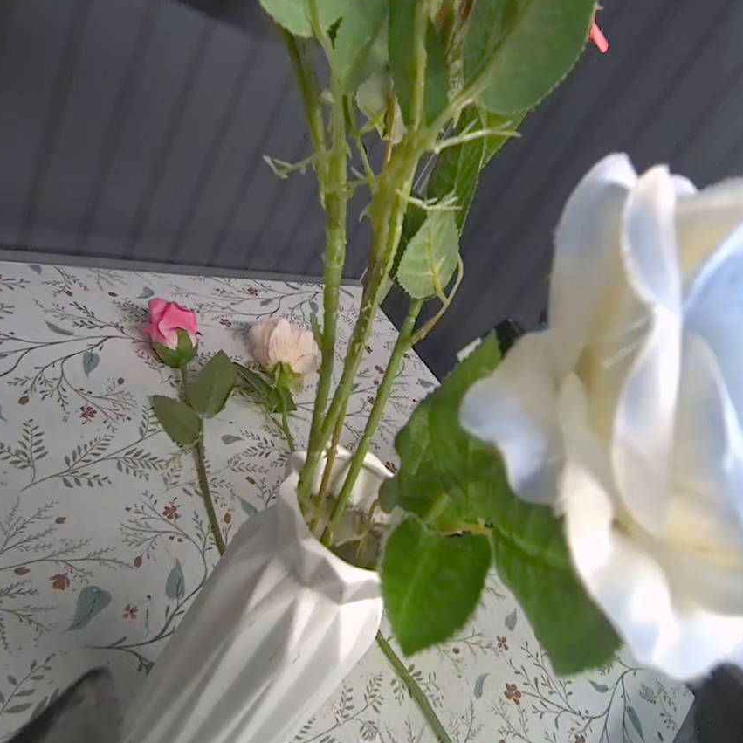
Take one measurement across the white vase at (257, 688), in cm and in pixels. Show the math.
True size ~ 7.2 cm
Edges: (178, 627), (303, 724)
Size in pixels = sqrt((303 - 178)**2 + (724 - 627)**2) = 158 px
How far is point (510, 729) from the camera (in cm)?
51.5
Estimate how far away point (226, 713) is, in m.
0.262
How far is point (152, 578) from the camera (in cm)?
43.8
